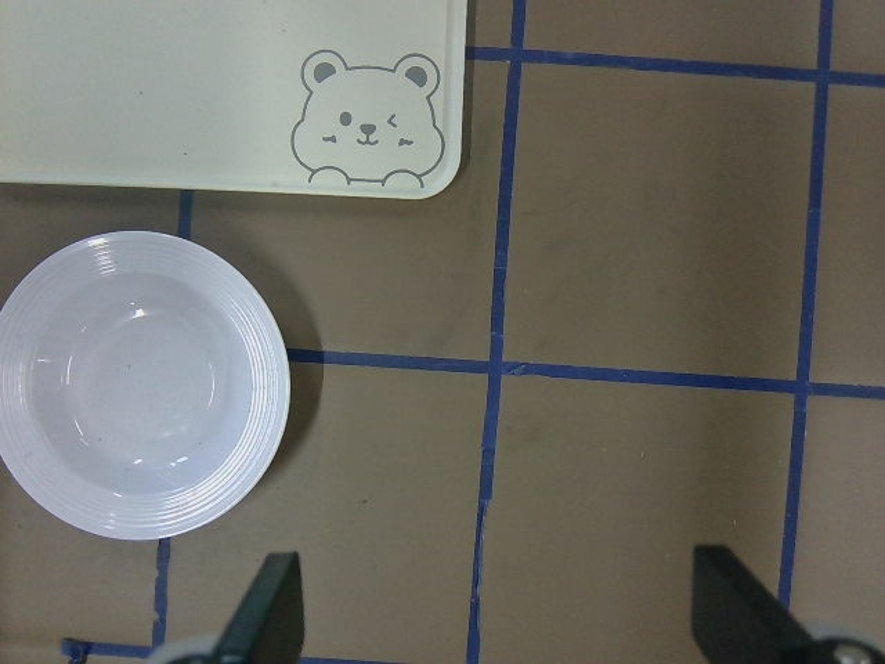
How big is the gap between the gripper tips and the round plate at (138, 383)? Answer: 416mm.
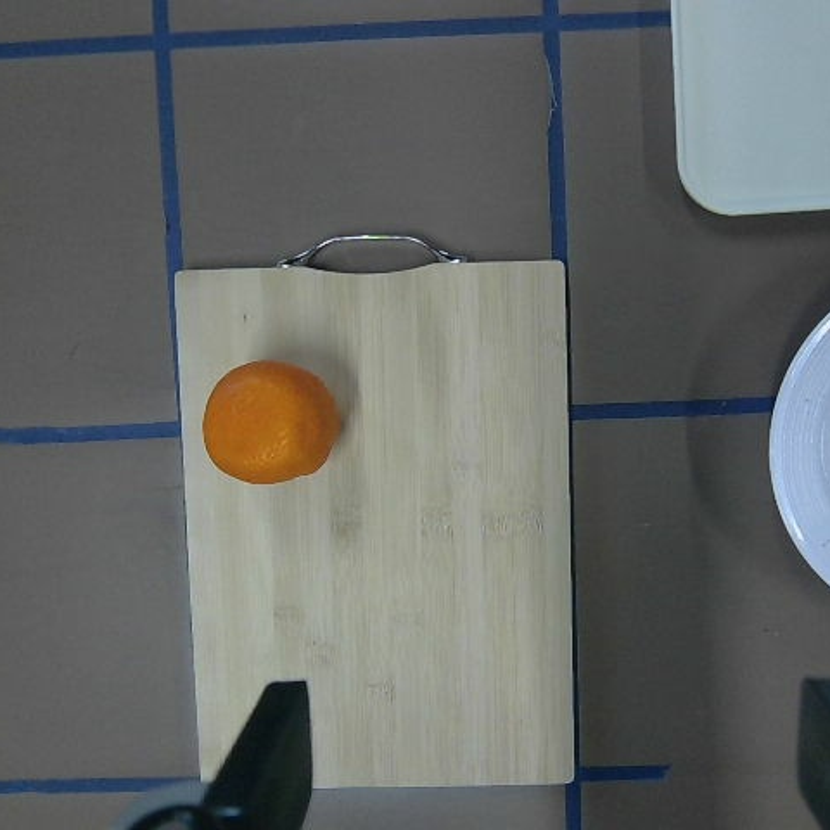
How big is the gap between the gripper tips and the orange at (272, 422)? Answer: 314mm.
